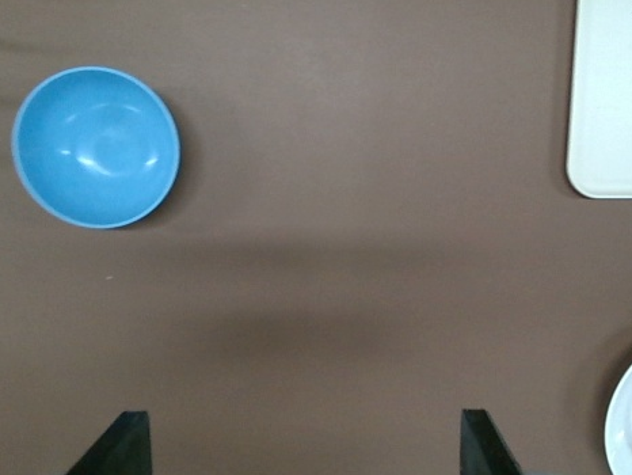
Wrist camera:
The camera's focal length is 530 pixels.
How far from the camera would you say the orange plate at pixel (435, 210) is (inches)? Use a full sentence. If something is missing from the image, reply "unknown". unknown
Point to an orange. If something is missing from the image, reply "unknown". unknown
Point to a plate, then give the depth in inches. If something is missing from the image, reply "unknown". (628, 434), 21.8 inches
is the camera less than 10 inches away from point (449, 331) no
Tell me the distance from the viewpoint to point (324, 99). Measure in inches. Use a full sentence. Point (324, 99) sits 19.4 inches from the camera.
